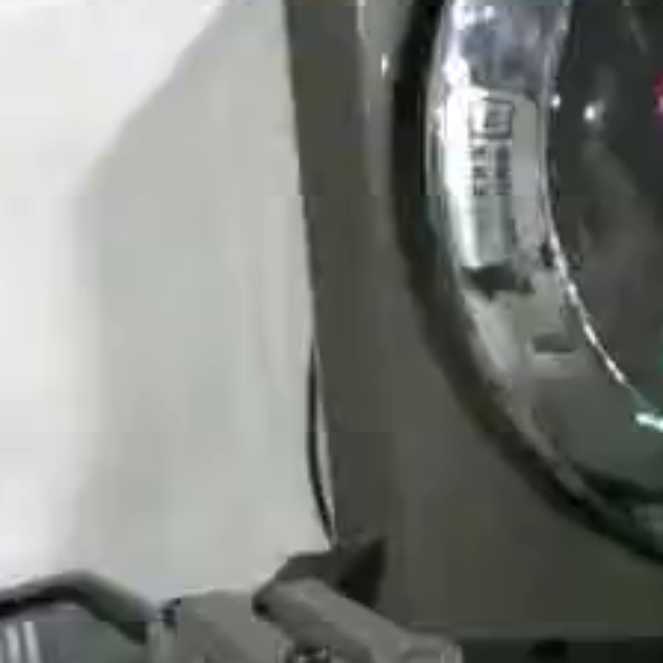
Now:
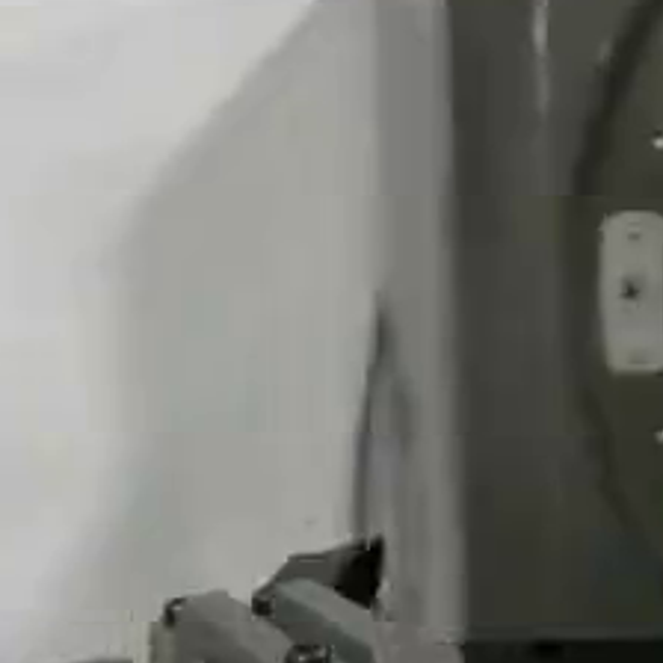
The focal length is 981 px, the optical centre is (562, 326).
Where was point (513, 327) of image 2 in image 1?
[352, 217]
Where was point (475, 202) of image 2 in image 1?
[312, 116]
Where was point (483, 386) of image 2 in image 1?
[332, 269]
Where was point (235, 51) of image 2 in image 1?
[166, 33]
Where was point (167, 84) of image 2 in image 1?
[106, 67]
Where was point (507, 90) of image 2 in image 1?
[331, 19]
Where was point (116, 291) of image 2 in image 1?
[74, 260]
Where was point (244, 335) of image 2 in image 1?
[194, 293]
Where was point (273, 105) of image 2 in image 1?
[206, 80]
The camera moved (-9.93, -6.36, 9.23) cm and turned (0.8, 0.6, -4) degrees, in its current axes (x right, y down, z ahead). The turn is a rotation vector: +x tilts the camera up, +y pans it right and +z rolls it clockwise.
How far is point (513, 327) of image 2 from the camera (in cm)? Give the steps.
In image 1: (352, 217)
Lens distortion: small
Without the rotation = (352, 217) rotated by (-0.8, -0.6, 4) degrees = (349, 216)
Disparity in x = 349 - 513 = -164 px
Pixels from centre = 349 - 562 = -213 px
Depth = (focal length * move right - pixels from centre * move ahead) / disparity = (981 * (-9.93) - (-213) * 9.23) / (-164) = (-9741.33 - (-1965.99)) / (-164) = -7775.34 / (-164) = 47.4 cm
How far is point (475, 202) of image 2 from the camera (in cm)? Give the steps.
In image 1: (312, 116)
Lens distortion: small
Without the rotation = (312, 116) rotated by (-0.8, -0.6, 4) degrees = (317, 112)
Disparity in x = 317 - 475 = -158 px
Pixels from centre = 317 - 562 = -245 px
Depth = (focal length * move right - pixels from centre * move ahead) / disparity = (981 * (-9.93) - (-245) * 9.23) / (-158) = (-9741.33 - (-2261.35)) / (-158) = -7479.98 / (-158) = 47.3 cm
